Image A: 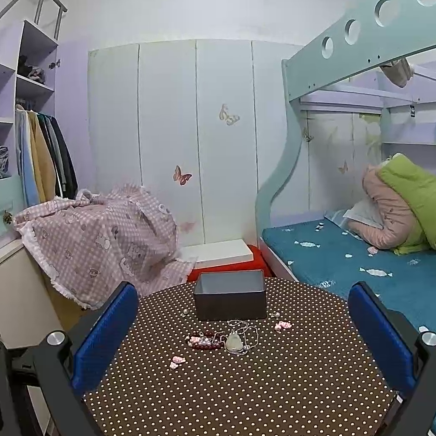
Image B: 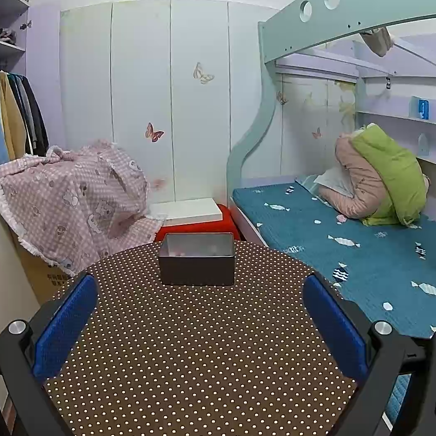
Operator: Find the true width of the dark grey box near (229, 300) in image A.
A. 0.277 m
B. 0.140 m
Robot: B.
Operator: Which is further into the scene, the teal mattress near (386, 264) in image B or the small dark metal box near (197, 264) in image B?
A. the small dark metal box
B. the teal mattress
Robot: B.
